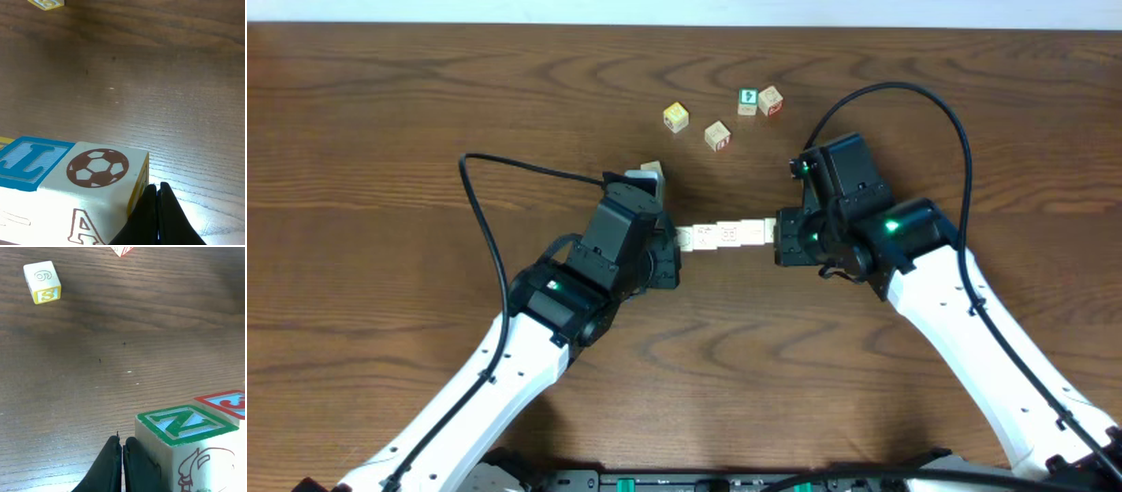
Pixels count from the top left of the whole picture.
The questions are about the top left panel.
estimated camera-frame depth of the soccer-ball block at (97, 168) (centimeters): 9.0
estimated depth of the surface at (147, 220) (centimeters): 6.7
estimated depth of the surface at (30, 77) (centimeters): 30.0
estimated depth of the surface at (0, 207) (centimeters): 9.1
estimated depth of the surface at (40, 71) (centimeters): 29.4
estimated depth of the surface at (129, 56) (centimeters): 25.2
